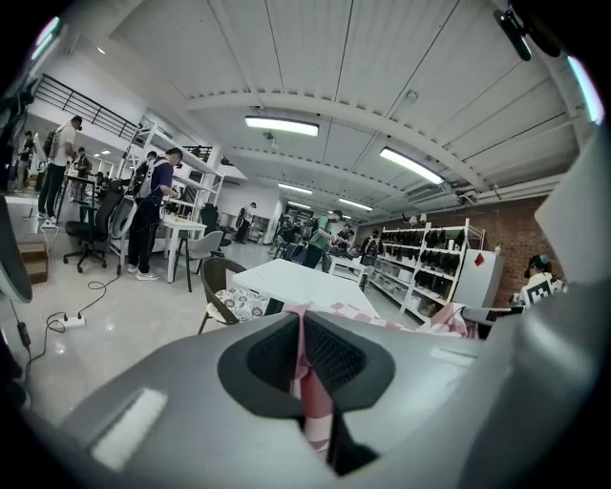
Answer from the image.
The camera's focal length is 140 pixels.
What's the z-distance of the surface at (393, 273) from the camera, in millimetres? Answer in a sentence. The z-distance from the camera to the surface at (393, 273) is 3355 millimetres.
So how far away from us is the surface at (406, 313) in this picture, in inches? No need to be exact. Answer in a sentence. The surface at (406, 313) is at a depth of 100 inches.
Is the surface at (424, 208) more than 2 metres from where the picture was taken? yes
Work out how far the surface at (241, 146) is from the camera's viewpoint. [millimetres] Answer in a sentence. The surface at (241, 146) sits 3414 millimetres from the camera.
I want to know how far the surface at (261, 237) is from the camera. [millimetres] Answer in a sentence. The estimated depth of the surface at (261, 237) from the camera is 5010 millimetres.
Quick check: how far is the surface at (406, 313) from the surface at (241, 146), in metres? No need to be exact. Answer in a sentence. The surface at (406, 313) and the surface at (241, 146) sit about 5.87 metres from each other.
